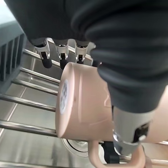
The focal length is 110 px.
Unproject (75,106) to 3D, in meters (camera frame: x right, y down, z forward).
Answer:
(-0.007, 0.017, 0.077)

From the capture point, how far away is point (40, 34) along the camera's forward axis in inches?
3.33

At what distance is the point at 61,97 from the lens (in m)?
0.118

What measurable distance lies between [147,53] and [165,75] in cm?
1.3

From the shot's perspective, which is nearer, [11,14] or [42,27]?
[42,27]

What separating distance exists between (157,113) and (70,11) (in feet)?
0.346

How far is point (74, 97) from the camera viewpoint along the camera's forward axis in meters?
0.079

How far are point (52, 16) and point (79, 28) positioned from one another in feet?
0.066

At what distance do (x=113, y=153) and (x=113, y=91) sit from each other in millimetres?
80

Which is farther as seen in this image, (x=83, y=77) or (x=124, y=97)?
(x=83, y=77)

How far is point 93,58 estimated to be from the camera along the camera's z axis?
0.203ft

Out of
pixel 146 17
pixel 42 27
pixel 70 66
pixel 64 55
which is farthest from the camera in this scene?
pixel 64 55

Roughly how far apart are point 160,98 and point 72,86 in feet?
0.191

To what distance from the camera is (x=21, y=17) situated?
2.70 inches

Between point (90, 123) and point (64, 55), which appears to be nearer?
point (90, 123)

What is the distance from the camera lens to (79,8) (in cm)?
5.0

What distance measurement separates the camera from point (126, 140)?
7.0 centimetres

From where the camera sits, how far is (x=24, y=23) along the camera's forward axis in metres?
0.073

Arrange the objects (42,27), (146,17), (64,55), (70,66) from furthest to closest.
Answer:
(64,55), (70,66), (42,27), (146,17)

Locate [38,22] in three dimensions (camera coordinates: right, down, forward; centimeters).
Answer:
(-3.0, -4.0, 7.2)

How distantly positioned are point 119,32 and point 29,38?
0.254 feet

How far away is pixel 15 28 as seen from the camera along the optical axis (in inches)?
4.78

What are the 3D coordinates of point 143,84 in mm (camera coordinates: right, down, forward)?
(25, 0, 47)
